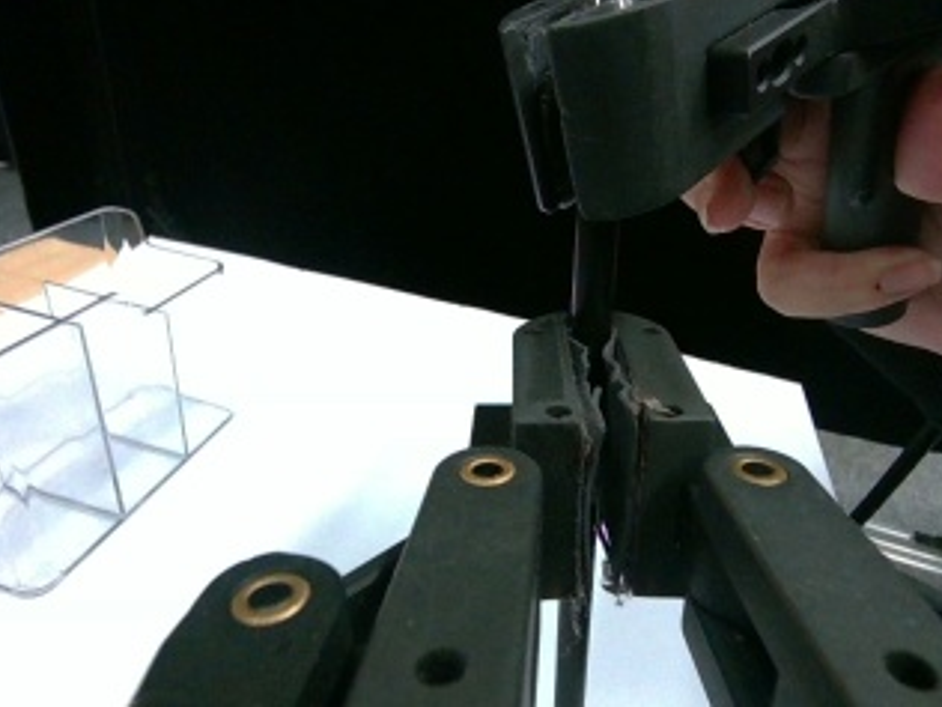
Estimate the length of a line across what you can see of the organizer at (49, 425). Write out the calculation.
Actual size ≈ 14.5 cm
Edges: (61, 225), (61, 577)
Apparent size = 577 - 225 = 352 px
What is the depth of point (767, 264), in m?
0.172
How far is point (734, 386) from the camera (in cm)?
44.6
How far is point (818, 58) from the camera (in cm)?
9.0
